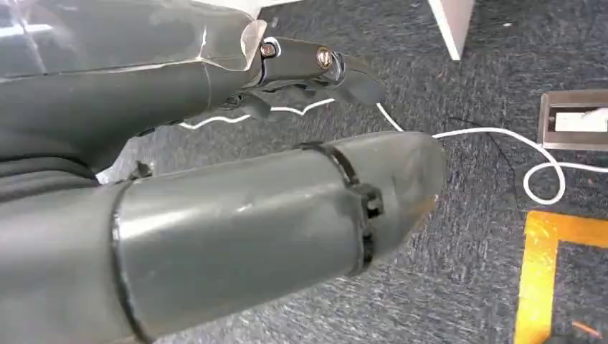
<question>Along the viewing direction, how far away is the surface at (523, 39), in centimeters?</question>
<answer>65.8 cm</answer>
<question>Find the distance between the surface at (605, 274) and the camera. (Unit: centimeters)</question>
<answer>48.3 cm</answer>
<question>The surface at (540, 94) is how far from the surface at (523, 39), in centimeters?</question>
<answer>14.3 cm</answer>
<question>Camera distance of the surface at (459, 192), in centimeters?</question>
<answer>62.1 cm</answer>
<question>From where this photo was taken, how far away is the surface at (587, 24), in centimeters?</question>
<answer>60.7 cm</answer>
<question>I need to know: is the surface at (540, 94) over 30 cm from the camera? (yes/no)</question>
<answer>Yes</answer>
